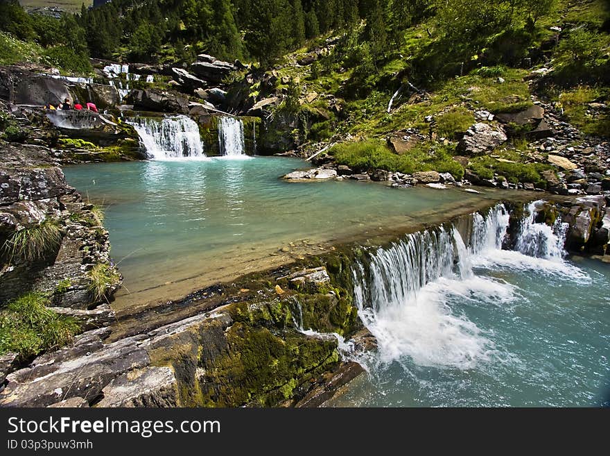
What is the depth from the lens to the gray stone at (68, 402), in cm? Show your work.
Opposite edges: (47, 406), (89, 406)
True size across the line of sight ≈ 38.1 cm
Size in pixels = 89 − 47 = 42 px
Focal length ≈ 280 px
Distance = focal length × true size / size in pixels = 280 × 38.1 / 42 = 254.0 cm
